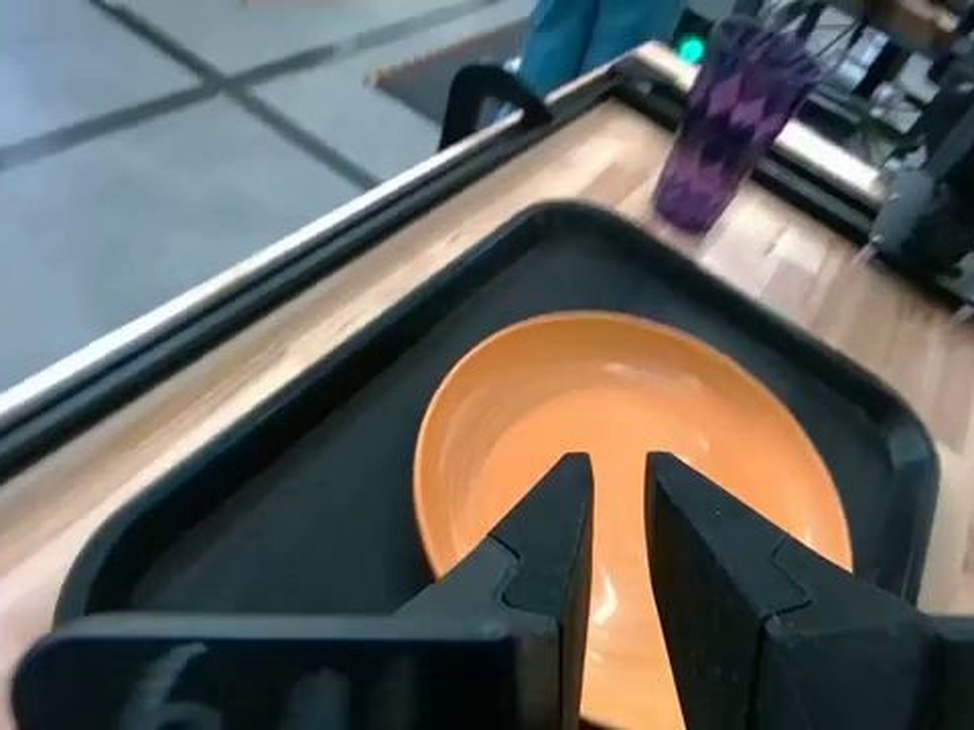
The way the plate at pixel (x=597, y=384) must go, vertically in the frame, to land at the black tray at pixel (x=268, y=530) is down.
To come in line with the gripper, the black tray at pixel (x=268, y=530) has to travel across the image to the right.
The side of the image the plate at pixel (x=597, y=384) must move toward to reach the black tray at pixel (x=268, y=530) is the left.
